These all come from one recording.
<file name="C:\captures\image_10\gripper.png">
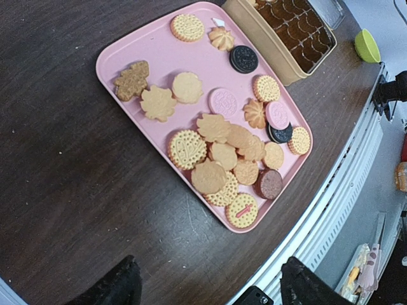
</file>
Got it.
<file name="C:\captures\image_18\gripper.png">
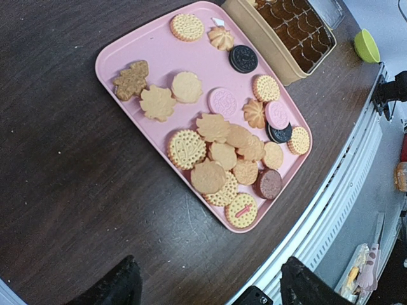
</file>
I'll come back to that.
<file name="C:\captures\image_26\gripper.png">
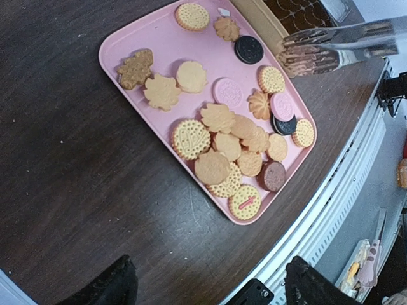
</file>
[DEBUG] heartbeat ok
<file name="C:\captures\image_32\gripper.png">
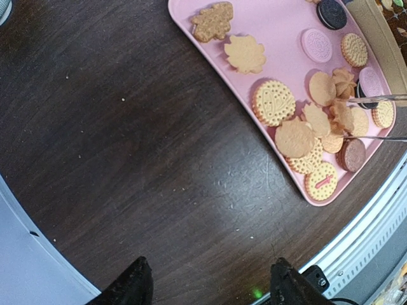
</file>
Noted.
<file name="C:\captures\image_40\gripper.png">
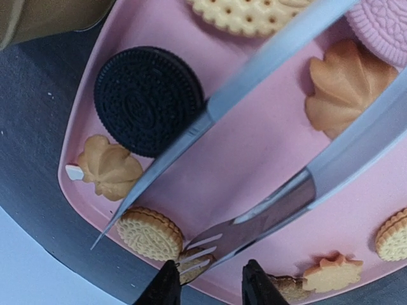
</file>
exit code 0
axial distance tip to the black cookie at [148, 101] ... 1.5 centimeters.
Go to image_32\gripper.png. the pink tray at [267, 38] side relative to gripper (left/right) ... Right.
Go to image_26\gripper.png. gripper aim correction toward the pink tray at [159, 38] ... Left 6.7 centimeters, up 12.9 centimeters.
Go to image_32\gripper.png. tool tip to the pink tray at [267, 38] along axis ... 17.9 centimeters.
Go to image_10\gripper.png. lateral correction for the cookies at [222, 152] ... Right 1.4 centimeters.
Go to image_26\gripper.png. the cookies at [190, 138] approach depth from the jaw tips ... 17.2 centimeters.
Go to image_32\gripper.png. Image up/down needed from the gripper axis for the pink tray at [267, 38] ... Up.
